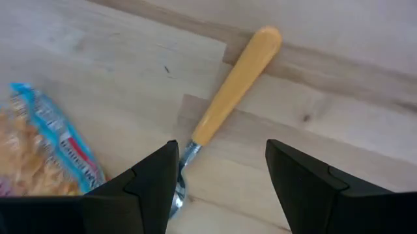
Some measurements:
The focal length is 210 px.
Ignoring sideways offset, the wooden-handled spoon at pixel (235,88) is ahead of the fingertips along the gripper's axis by 2.1 in.
